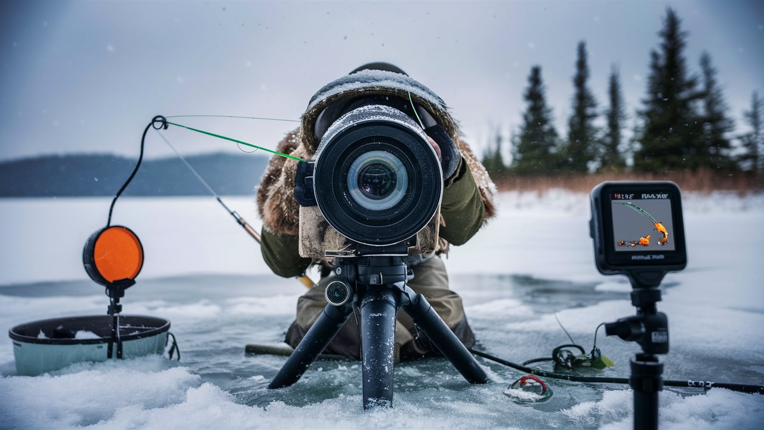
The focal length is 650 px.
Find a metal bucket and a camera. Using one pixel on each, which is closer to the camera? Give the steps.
Metal bucket: pixel (83, 341), depth ≈ 126.3 cm
Camera: pixel (370, 187), depth ≈ 99.6 cm
Comparison: 99.6 < 126.3
Closer to the camera: camera
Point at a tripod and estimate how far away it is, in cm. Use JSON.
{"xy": [375, 326], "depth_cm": 101.3}
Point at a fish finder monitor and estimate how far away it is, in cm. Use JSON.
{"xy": [638, 229], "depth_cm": 80.2}
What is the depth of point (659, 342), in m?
0.773
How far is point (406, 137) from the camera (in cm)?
96.8
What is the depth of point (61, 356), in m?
1.254
